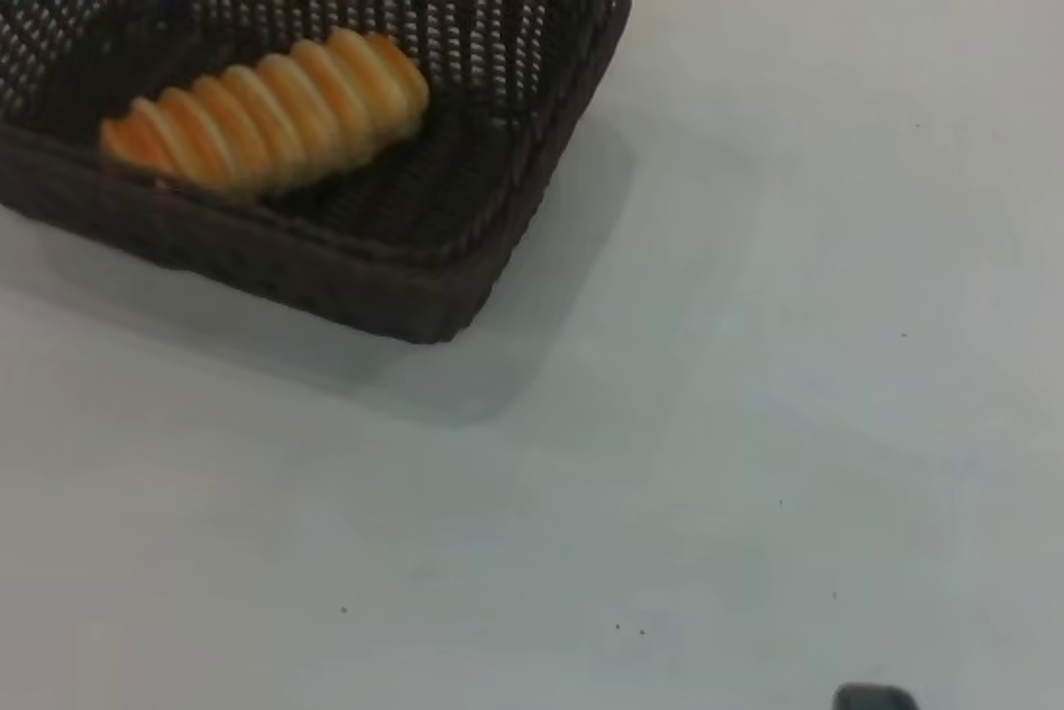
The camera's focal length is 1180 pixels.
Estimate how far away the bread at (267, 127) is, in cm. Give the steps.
True span ~ 5.5 cm
Endpoints: (246, 66), (288, 188)
Span in pixels = sqrt((288 - 246)**2 + (188 - 66)**2) = 129 px
Distance from the camera = focal length * true span / span in pixels = 1180 * 5.5 / 129 = 50.3 cm
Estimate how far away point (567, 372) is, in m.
0.525
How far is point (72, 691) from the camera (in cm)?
44.3
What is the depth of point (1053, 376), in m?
0.530
